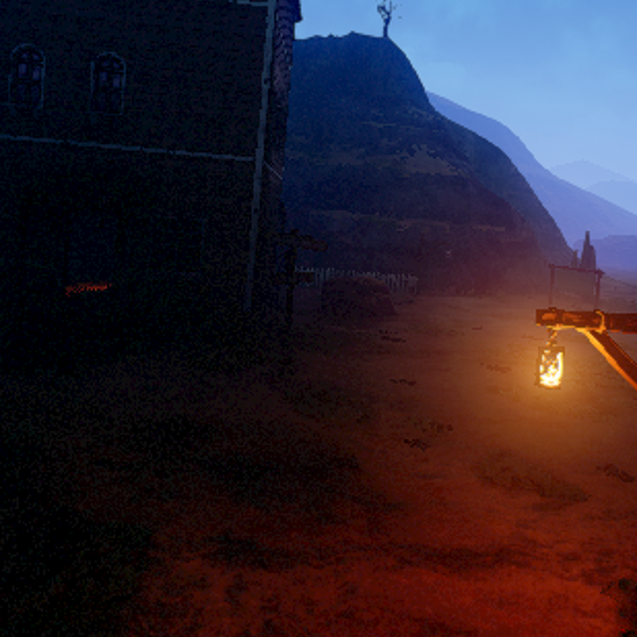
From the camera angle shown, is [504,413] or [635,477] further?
[504,413]

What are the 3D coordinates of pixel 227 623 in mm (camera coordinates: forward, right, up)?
(6427, -794, -2733)

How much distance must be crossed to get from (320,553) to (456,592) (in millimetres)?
1557

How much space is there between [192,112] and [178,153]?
1.13 metres

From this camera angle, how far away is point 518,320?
89.1 feet

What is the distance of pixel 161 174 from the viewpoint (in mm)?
17150

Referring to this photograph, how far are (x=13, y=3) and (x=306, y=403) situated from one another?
12.6 metres

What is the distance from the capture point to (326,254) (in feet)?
114

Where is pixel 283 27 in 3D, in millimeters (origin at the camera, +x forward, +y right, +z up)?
(19730, -1069, 9034)

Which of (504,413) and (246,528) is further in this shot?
(504,413)

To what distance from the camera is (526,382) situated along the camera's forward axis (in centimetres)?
1671

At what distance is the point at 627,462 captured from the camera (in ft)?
37.2

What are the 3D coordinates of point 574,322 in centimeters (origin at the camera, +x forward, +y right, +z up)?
(600, 239, -3)

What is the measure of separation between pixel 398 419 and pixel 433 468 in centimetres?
229

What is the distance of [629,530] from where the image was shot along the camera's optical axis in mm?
8715

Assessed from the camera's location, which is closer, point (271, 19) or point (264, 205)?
point (271, 19)

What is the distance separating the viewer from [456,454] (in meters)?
11.2

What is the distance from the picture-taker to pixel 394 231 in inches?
1396

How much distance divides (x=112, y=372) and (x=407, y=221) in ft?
81.9

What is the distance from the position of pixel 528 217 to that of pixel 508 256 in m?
21.1

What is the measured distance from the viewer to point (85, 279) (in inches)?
879

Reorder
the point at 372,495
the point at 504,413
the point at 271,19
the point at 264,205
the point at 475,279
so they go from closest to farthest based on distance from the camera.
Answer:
the point at 372,495
the point at 504,413
the point at 271,19
the point at 264,205
the point at 475,279

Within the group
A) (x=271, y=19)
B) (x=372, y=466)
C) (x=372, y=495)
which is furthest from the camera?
(x=271, y=19)
